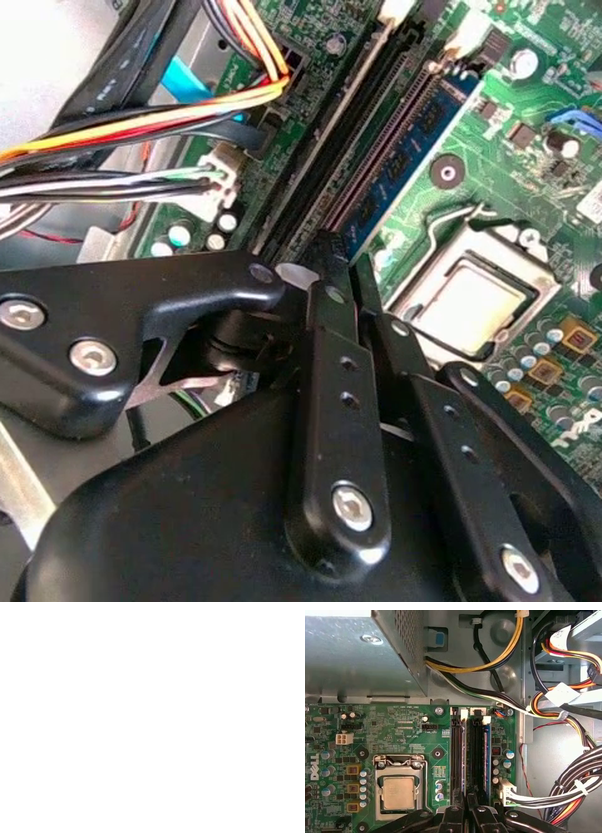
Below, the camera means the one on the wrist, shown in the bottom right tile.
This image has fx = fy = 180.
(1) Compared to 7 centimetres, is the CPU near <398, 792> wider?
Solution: no
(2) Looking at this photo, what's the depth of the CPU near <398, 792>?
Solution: 7.1 inches
